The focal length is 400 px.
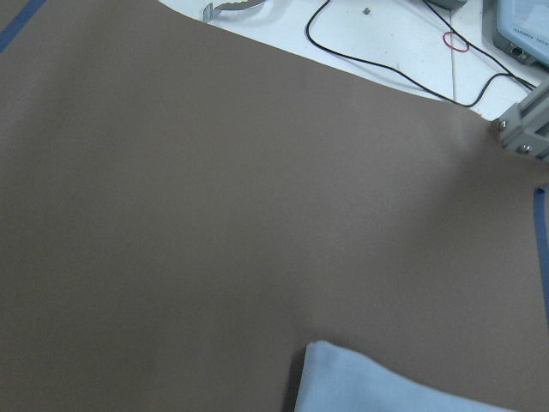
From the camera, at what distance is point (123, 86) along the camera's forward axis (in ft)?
0.876

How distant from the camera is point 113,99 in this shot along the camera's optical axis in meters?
0.260

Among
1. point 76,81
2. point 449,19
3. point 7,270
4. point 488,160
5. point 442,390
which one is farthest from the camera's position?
point 449,19

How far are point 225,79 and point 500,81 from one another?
17.47 inches

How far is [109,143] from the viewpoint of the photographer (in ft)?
0.800

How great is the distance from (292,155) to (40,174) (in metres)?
0.154

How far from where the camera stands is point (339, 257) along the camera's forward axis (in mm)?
246

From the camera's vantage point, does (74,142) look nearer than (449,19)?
Yes

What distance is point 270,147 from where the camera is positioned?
0.273 metres

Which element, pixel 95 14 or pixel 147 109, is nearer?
pixel 147 109

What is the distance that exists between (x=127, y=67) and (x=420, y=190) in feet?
0.734

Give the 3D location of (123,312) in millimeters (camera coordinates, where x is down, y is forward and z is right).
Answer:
(52, 201, -77)

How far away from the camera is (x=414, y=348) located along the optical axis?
0.230 meters

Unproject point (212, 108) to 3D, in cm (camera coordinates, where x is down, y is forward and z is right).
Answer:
(-6.9, 27.6, -4.3)

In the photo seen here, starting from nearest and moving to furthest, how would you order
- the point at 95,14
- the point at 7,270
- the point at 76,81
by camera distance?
1. the point at 7,270
2. the point at 76,81
3. the point at 95,14

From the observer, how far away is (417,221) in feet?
0.896

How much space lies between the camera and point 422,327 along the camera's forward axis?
237 mm

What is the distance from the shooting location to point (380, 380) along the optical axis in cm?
21.4

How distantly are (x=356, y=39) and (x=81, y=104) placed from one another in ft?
1.278

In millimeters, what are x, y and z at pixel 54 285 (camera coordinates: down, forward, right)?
(38, 199, -110)

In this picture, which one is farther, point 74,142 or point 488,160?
point 488,160

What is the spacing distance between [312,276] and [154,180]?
4.35 inches

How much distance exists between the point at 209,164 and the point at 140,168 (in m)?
0.042
